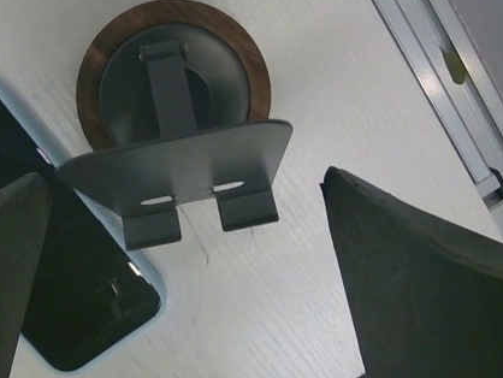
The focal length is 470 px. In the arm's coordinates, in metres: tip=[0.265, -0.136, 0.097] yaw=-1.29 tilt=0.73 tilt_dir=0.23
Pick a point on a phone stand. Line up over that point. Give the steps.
Phone stand: pixel (177, 161)
Going straight down, the gripper lands at: (185, 178)
Error right in the image: about -0.003 m
Error up in the image: about 0.009 m
Image right, in the arm's axes = (cos(yaw), sin(yaw)) = (cos(-1.29), sin(-1.29)) = (0.277, -0.961)
Image up, in the arm's axes = (-sin(yaw), cos(yaw)) = (0.961, 0.277)
Move = error right * image right + error up * image up = -0.003 * (0.277, -0.961) + 0.009 * (0.961, 0.277) = (0.008, 0.005) m
Goal = tip + move = (0.265, -0.136) + (0.008, 0.005) = (0.273, -0.131) m
Distance to move = sqrt(0.008^2 + 0.005^2) = 0.009 m
Lined up already (within 0.02 m)? 0.009 < 0.02, so yes
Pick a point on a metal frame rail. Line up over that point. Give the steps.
Metal frame rail: pixel (418, 35)
Going straight down, the gripper lands at: (185, 178)
Error right in the image: about 0.122 m
Error up in the image: about 0.048 m
Image right, in the arm's axes = (cos(yaw), sin(yaw)) = (cos(-1.29), sin(-1.29)) = (0.277, -0.961)
Image up, in the arm's axes = (-sin(yaw), cos(yaw)) = (0.961, 0.277)
Move = error right * image right + error up * image up = 0.122 * (0.277, -0.961) + 0.048 * (0.961, 0.277) = (0.080, -0.104) m
Goal = tip + move = (0.265, -0.136) + (0.080, -0.104) = (0.345, -0.240) m
Distance to move = sqrt(0.080^2 + (-0.104)^2) = 0.131 m
Lined up already (within 0.02 m)? 0.131 >= 0.02, so no
